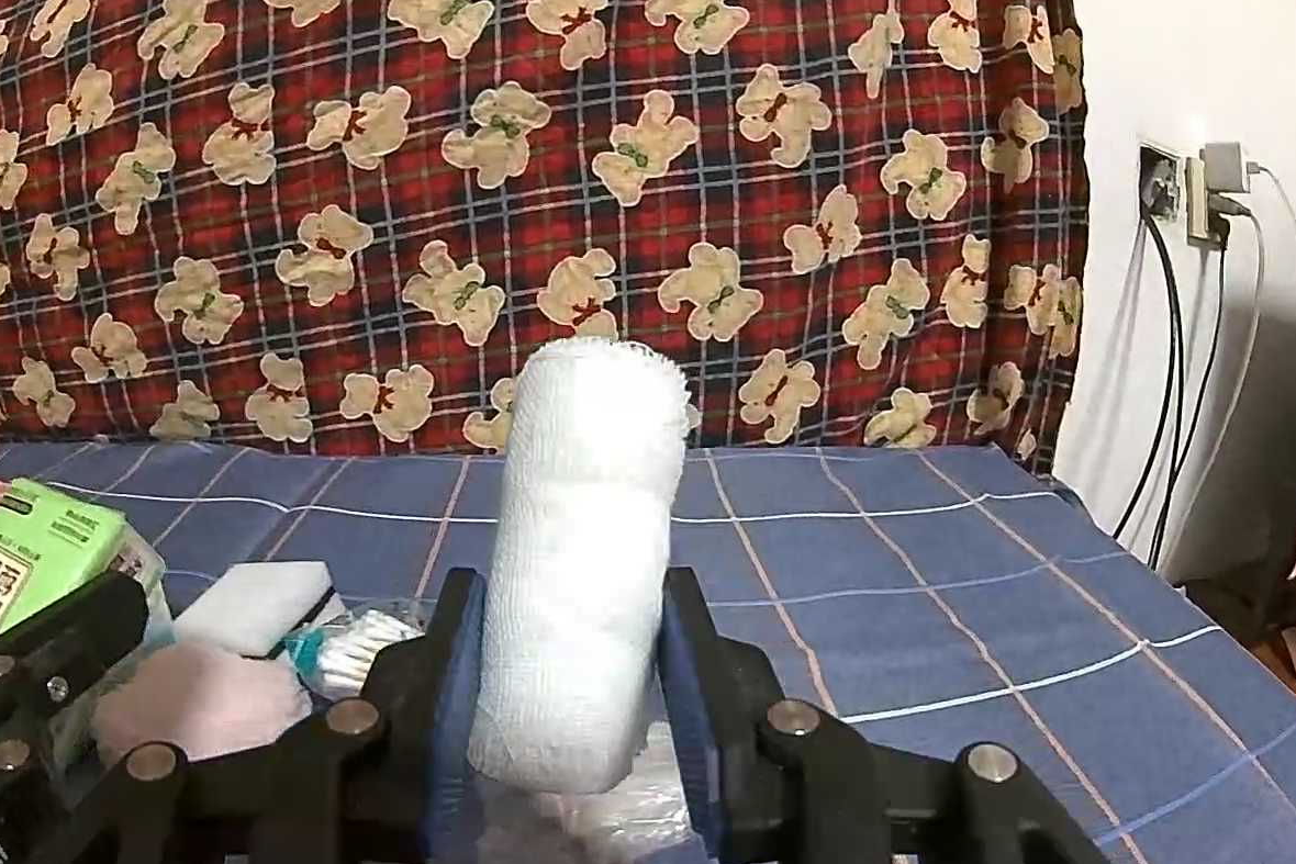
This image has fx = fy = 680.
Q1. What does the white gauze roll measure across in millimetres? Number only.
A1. 29

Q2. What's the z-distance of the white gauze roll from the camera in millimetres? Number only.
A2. 107

